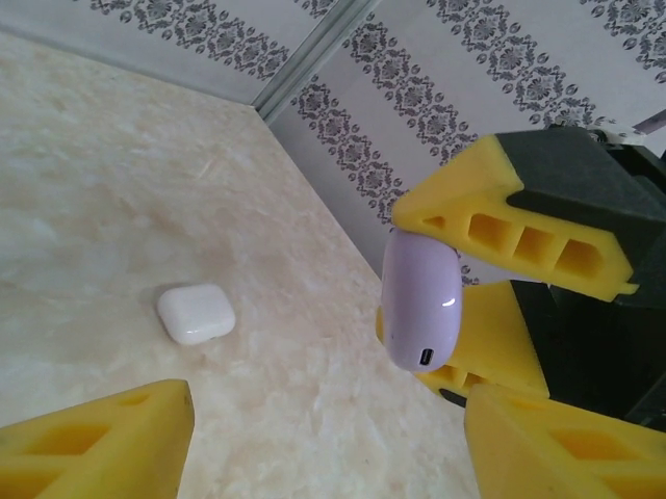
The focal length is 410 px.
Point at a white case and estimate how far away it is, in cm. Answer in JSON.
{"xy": [196, 313], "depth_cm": 29.7}
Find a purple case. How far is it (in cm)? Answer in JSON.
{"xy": [423, 300], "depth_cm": 11.3}
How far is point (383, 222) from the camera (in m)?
0.70
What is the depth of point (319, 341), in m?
0.42
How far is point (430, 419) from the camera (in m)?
0.49
